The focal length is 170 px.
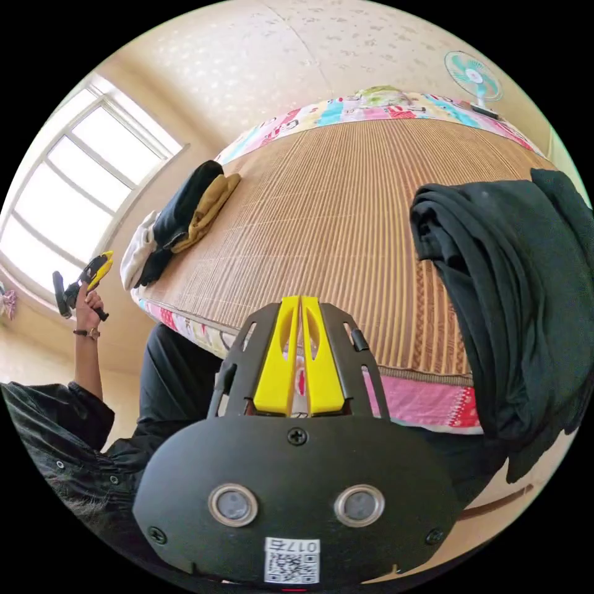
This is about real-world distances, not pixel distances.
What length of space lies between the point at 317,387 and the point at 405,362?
13.8 cm

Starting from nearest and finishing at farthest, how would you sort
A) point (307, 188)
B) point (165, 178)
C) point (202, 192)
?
point (307, 188), point (202, 192), point (165, 178)

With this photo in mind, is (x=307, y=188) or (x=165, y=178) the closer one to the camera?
(x=307, y=188)

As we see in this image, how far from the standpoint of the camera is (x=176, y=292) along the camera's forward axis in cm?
40.9

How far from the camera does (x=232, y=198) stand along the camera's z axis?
1.547 feet

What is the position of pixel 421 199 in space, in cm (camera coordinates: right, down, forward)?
(14.9, -12.6, 15.8)

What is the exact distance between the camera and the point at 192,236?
44.1 centimetres

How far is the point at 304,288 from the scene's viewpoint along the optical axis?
23.6 cm

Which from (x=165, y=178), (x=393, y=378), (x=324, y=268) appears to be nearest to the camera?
(x=393, y=378)

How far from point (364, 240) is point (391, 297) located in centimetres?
9.2

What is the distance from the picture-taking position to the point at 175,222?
1.361 ft

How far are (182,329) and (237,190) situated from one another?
45.8 cm

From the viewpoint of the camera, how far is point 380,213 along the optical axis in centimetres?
22.6

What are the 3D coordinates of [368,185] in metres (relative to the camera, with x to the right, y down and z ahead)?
(0.126, -0.212, 0.256)

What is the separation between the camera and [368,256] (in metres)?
0.212

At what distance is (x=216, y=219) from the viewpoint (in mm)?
457

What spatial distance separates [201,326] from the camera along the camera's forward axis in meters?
0.299

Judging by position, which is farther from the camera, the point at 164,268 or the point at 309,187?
the point at 164,268

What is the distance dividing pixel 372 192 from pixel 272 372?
31.2cm

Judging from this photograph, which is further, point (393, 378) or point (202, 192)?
point (202, 192)

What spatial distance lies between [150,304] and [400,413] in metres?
0.733

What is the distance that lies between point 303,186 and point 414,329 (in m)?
0.348

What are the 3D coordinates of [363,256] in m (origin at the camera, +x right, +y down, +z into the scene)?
(0.086, -0.062, 0.214)
